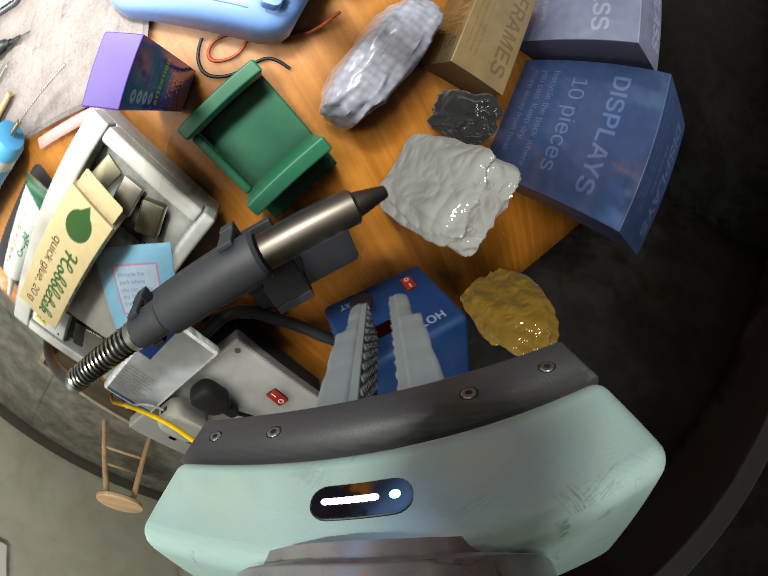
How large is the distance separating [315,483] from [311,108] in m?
0.242

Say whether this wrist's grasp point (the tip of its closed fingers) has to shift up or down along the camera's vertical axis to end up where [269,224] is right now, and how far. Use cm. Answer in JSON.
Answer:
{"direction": "up", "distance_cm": 5.8}

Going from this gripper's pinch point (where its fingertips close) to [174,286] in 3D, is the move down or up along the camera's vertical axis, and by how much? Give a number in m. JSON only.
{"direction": "up", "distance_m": 0.019}

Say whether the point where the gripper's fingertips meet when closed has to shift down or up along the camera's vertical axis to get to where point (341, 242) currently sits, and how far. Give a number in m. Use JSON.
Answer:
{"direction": "up", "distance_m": 0.060}

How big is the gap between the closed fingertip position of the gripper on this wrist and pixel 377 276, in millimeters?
136

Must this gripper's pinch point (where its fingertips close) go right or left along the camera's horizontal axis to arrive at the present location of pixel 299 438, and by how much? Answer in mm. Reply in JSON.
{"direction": "left", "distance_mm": 20}

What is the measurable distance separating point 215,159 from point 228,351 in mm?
164

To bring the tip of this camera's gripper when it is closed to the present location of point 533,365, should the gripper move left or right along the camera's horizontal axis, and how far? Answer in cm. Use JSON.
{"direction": "right", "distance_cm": 3.8}

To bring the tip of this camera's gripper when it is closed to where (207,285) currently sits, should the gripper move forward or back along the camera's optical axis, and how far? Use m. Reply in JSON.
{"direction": "back", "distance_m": 0.045}

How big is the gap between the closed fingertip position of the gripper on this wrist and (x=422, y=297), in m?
0.105

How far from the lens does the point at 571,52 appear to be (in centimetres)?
17.8

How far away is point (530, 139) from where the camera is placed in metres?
0.237

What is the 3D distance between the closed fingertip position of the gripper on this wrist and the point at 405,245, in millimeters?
142

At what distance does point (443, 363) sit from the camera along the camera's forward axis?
0.910 feet

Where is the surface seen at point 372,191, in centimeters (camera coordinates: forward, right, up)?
(16.2, -0.7, 5.5)

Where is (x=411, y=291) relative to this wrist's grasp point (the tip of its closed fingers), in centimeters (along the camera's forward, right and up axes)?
(10.8, 2.8, 1.4)

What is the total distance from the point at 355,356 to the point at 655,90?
0.289m

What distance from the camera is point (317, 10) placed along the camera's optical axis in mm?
155

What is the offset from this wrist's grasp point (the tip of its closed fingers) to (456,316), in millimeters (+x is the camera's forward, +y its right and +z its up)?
(70, 64, -7)

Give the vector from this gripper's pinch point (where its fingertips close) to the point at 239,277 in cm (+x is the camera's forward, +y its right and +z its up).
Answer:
(-4.1, -7.6, 2.3)
